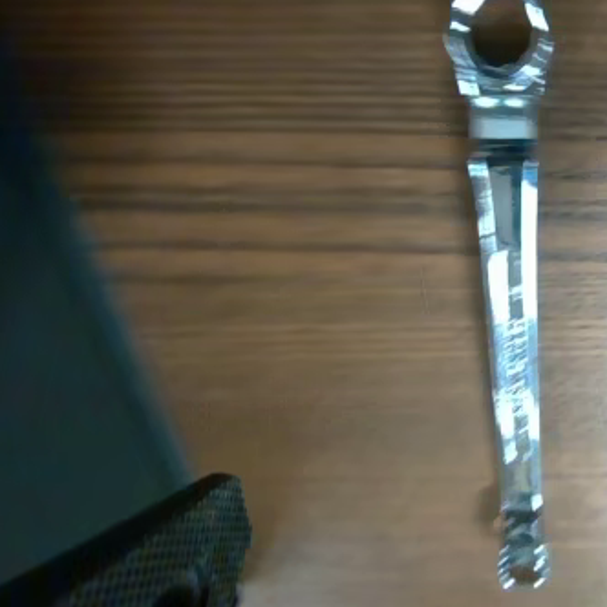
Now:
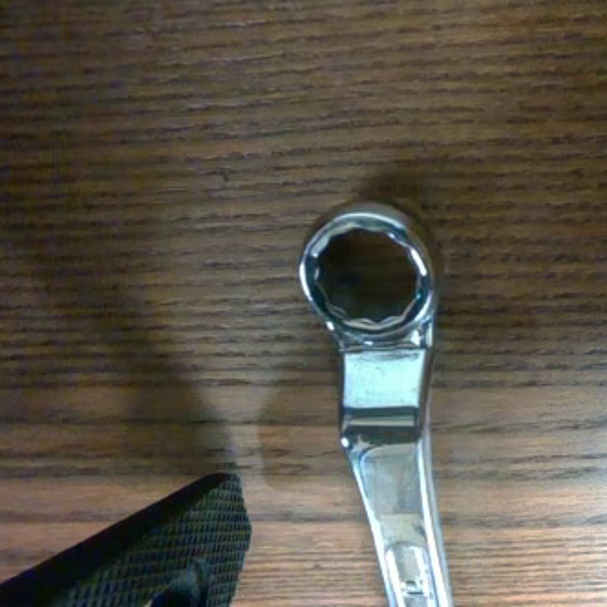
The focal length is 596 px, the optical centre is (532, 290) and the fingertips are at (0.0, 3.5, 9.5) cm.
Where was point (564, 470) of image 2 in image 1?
out of view
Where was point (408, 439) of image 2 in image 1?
[518, 162]
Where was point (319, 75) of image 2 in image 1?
out of view
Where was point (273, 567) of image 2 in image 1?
[390, 294]
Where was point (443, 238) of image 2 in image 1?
[552, 12]
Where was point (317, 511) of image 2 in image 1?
[430, 245]
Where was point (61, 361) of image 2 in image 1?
[244, 109]
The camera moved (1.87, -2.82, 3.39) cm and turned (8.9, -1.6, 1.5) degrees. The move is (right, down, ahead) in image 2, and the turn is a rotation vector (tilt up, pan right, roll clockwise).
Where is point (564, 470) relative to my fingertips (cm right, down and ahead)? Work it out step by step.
In image 1: out of view, so can't triangulate
Estimated depth ≈ 10.3 cm
Right of the camera = (x − centre x) × depth ÷ focal length = (564 − 532) × 10.3 ÷ 596 = 0.6 cm
Down from the camera = (y − centre y) × depth ÷ focal length = (470 − 290) × 10.3 ÷ 596 = 3.1 cm
From the fingertips = (right, down, depth) − fingertips = (0.6, 3.1, 10.3) − (0.0, 3.5, 9.5) = (0.6, -0.4, 0.8) cm
If I closed now, would that point be between the fingertips? maybe
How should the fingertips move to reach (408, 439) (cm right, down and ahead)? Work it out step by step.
In image 1: (518, 162)
Lens distortion: small
With the camera's turn undone = (518, 162) rotated by (-8.9, 1.6, -1.5) degrees = (533, 257)
Parallax in y = 257 − 439 = -182 px
Pixels from centre = 257 − 290 = -33 px
Depth = (focal length × move down − pixels from centre × move ahead) ÷ parallax = (596 × (-2.82) − (-33) × 3.39) ÷ (-182) = (-1680.72 − (-111.87)) ÷ (-182) = -1568.85 ÷ (-182) = 8.6 cm
Right of the camera = (x − centre x) × depth ÷ focal length = (408 − 532) × 8.6 ÷ 596 = -1.8 cm
Down from the camera = (y − centre y) × depth ÷ focal length = (439 − 290) × 8.6 ÷ 596 = 2.1 cm
From the fingertips = (right, down, depth) − fingertips = (-1.8, 2.1, 8.6) − (0.0, 3.5, 9.5) = (-1.8, -1.4, -0.9) cm
If I closed now, would that point be between the fingertips? maybe
